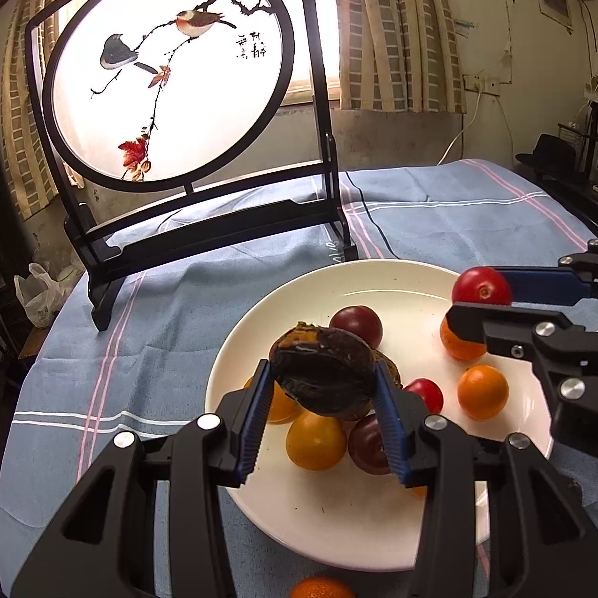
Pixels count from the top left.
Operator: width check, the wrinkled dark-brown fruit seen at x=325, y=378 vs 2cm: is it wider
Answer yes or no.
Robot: Yes.
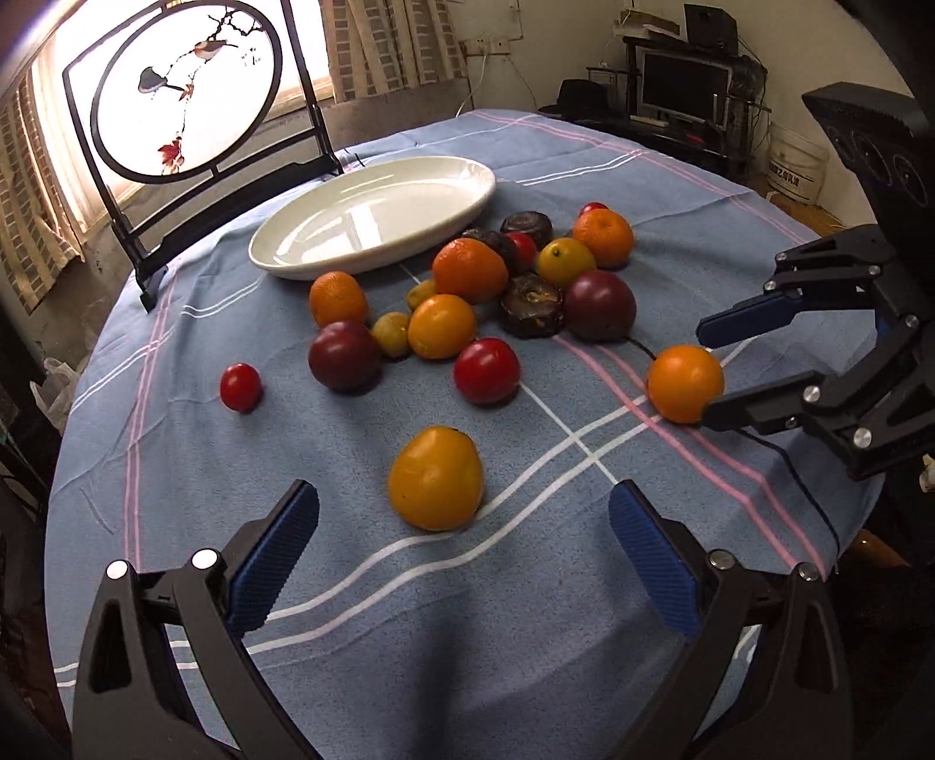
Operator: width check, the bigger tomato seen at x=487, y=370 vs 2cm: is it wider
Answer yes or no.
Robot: Yes.
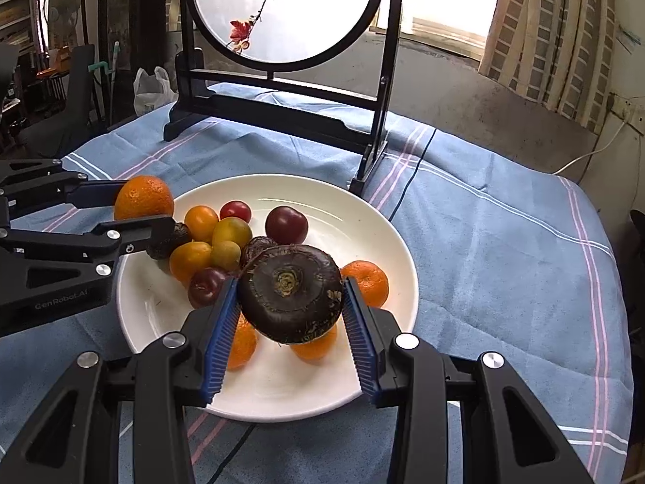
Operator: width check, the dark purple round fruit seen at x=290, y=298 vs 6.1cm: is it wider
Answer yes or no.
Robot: No.
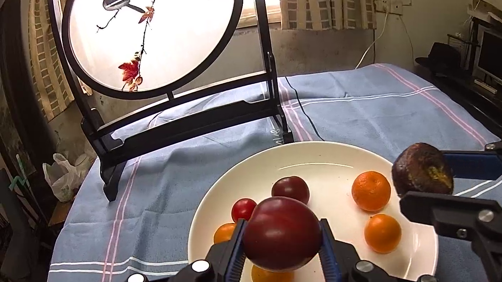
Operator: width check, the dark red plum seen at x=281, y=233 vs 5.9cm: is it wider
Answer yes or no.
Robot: No.
